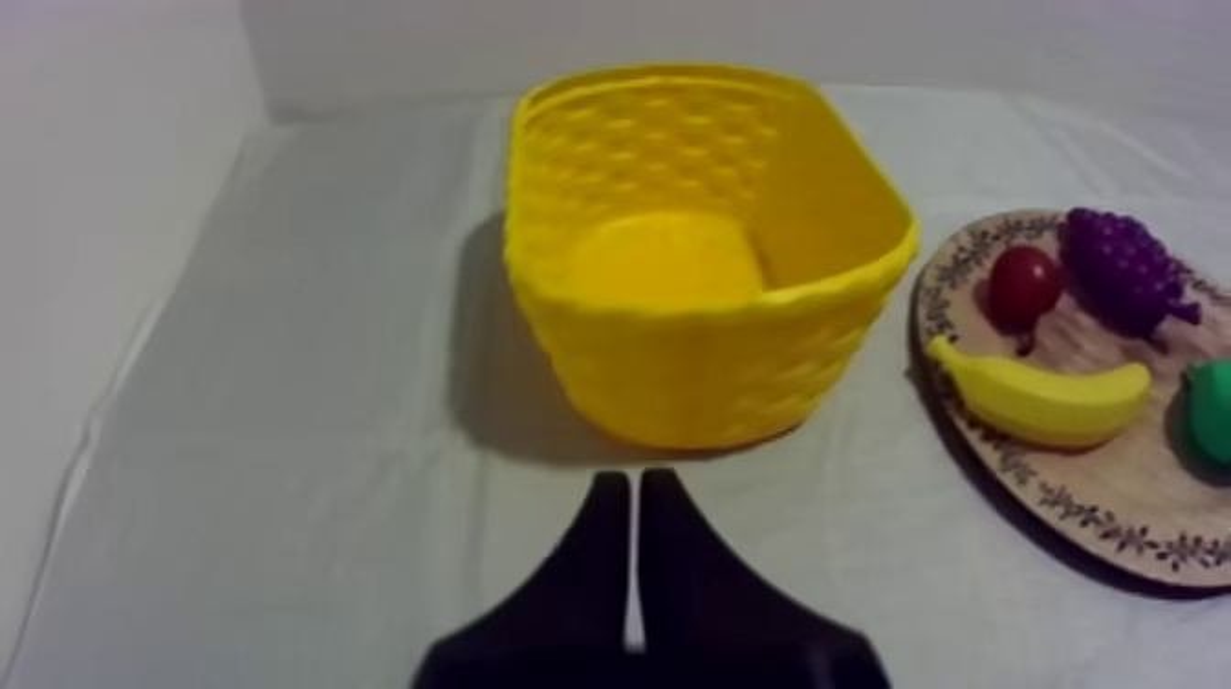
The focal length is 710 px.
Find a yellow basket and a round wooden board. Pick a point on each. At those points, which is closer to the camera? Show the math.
Yellow basket: pixel (711, 142), depth ~ 46.6 cm
Round wooden board: pixel (1118, 493), depth ~ 31.6 cm
Comparison: 31.6 < 46.6
Closer: round wooden board
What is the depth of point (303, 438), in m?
0.38
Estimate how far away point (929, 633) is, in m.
0.28
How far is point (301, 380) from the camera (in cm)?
40.7
